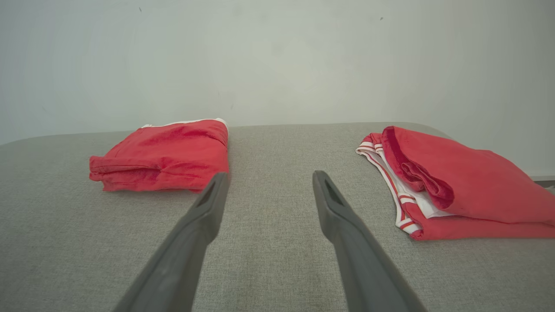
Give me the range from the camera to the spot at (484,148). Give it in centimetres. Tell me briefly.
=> The z-distance from the camera to the spot at (484,148) is 67.4 cm.
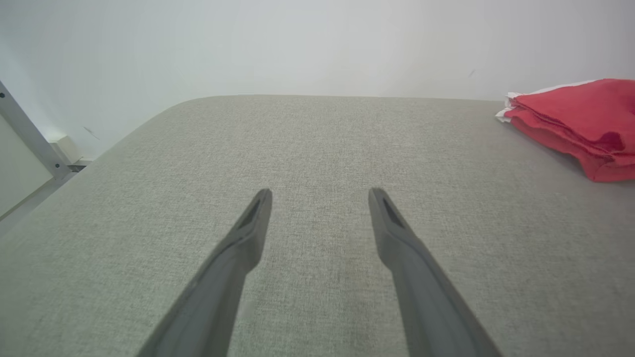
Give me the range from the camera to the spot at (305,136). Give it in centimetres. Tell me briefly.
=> The z-distance from the camera to the spot at (305,136) is 28.5 cm.
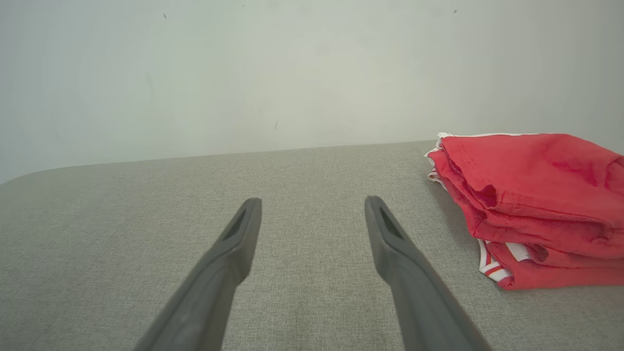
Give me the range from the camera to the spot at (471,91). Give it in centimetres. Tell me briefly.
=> The z-distance from the camera to the spot at (471,91) is 57.1 cm.
